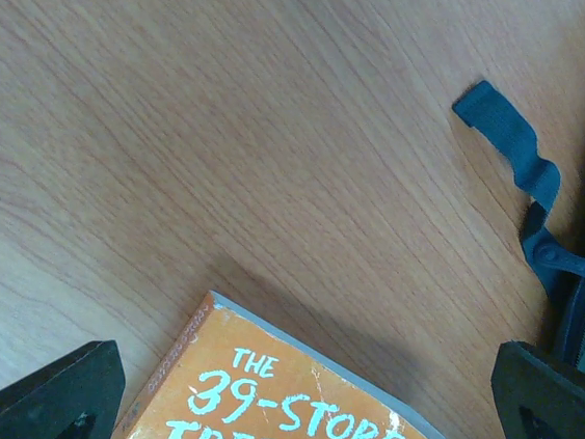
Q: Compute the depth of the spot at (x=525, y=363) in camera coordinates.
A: 3.3in
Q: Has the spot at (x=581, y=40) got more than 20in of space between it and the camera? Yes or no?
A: No
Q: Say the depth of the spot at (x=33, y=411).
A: 2.8in
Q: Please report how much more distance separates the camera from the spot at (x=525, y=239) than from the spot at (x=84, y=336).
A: 2.9in
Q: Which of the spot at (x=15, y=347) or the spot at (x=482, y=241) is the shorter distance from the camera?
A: The spot at (x=15, y=347)
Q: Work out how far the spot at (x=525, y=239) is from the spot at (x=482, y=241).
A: 1.1in
